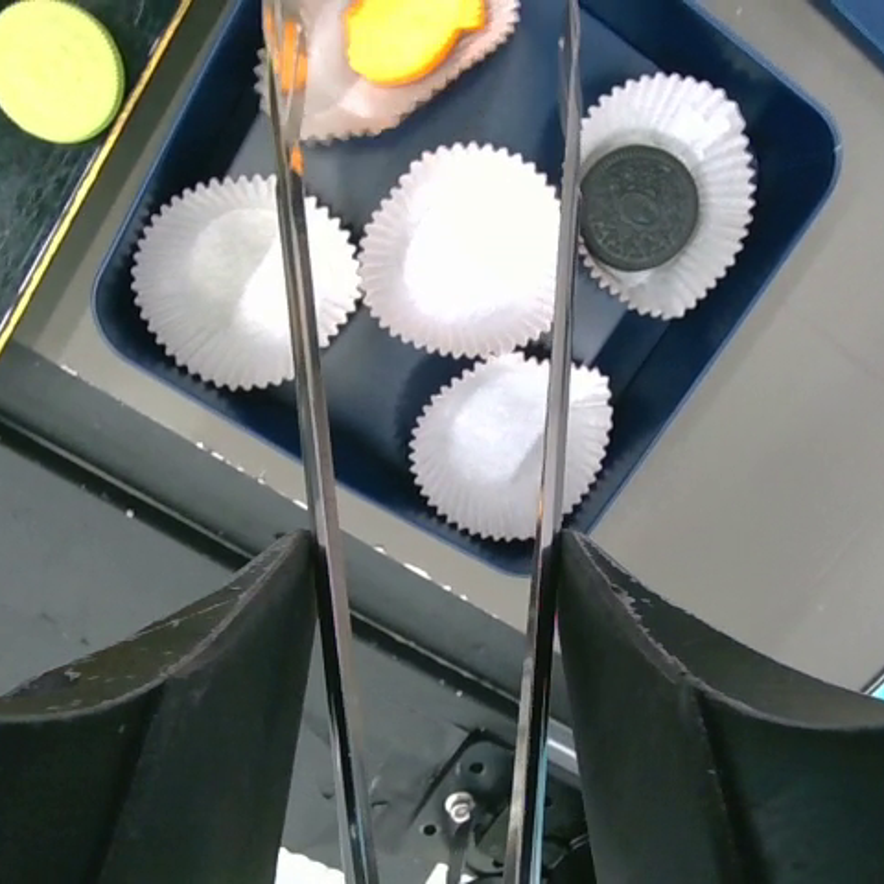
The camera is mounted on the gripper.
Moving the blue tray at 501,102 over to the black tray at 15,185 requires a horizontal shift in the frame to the left.
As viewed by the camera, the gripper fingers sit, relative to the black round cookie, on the left.
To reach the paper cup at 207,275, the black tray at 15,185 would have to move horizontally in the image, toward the right.
